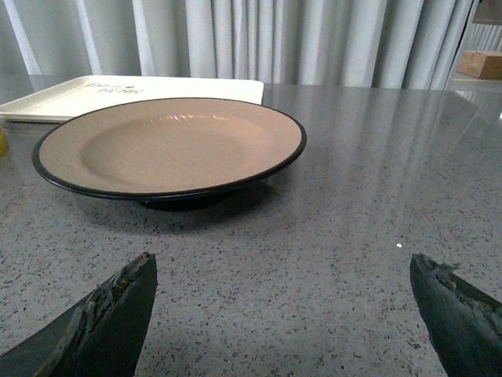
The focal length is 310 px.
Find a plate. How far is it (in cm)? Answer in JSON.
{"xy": [168, 148], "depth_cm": 31.9}
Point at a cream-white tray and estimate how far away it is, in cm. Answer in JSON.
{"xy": [82, 94], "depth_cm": 57.9}
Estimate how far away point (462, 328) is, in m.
0.08
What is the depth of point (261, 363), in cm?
14.8
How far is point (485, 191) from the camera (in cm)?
29.5
